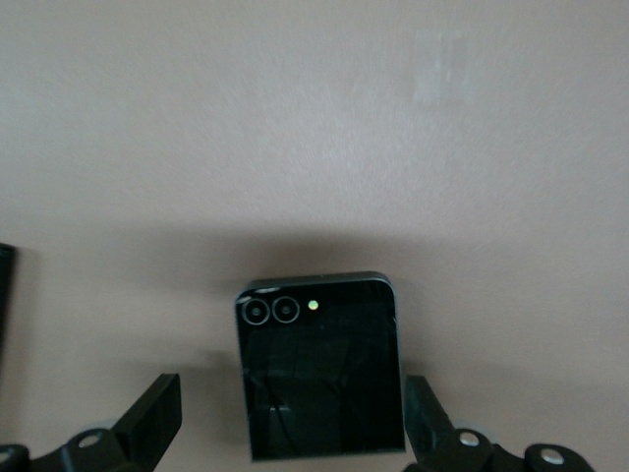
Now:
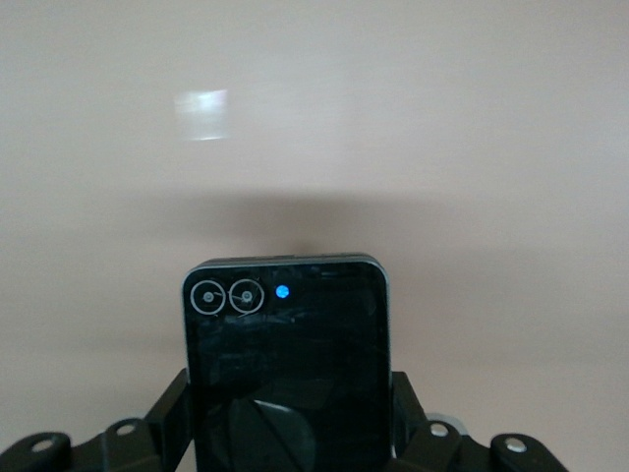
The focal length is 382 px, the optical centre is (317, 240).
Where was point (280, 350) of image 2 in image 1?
moved
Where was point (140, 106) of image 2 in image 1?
[355, 48]
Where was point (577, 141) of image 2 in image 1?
out of view
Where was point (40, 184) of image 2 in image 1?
[192, 150]
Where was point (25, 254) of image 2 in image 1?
[150, 251]
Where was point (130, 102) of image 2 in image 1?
[342, 42]
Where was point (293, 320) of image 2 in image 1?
moved
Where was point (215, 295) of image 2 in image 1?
moved
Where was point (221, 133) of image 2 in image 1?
[468, 95]
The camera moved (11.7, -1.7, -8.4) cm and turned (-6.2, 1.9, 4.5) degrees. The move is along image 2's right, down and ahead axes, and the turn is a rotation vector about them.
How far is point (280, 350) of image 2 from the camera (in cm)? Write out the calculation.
In image 1: it moved, so can't triangulate
Depth ≈ 12.7 cm
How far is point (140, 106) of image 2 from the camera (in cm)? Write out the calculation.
In image 1: (355, 48)
Lens distortion: small
Corrected for the turn = (355, 48) rotated by (6.2, -1.9, -4.5) degrees = (326, -9)
Parallax in x = 326 - 140 = 186 px
Pixels from centre = 326 - 317 = 9 px
Depth = (focal length * move right - pixels from centre * move ahead) / parallax = (382 * 11.7 - 9 * (-8.4)) / 186 = (4469.4 - (-75.6)) / 186 = 4545 / 186 = 24.4 cm
